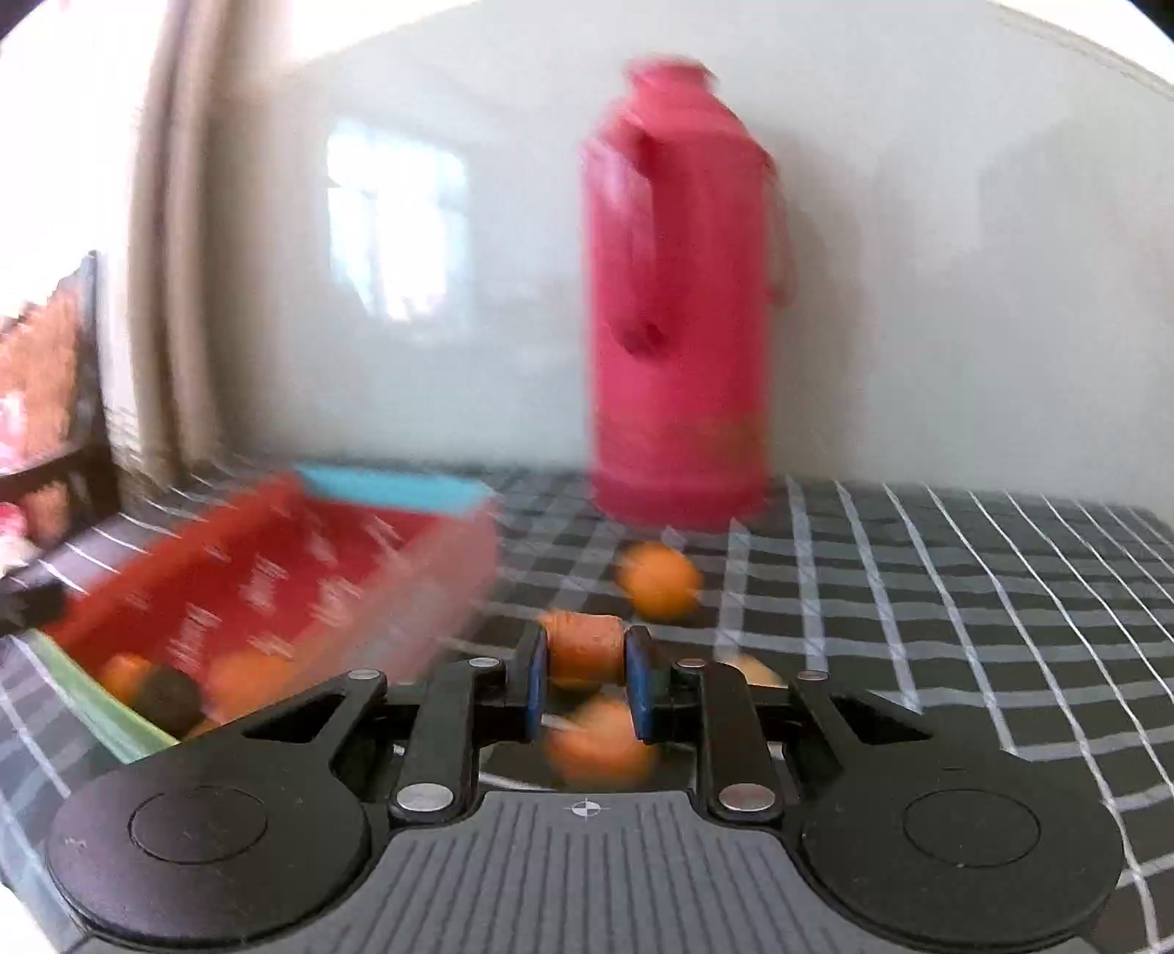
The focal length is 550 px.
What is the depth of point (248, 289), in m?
0.618
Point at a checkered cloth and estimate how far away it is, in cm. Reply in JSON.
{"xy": [1021, 621], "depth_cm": 24.7}
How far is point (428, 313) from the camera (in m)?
0.558
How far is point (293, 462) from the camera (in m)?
0.603
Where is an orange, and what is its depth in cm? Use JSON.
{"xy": [658, 577], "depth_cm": 28.0}
